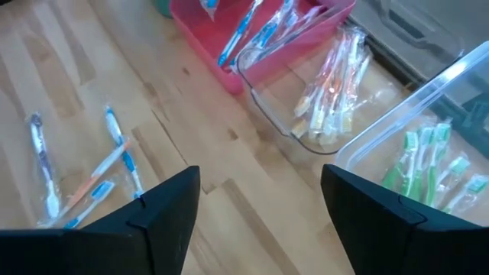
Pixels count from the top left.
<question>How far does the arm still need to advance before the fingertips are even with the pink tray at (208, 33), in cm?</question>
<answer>39.9 cm</answer>
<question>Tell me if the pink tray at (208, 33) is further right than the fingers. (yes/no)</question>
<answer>No</answer>
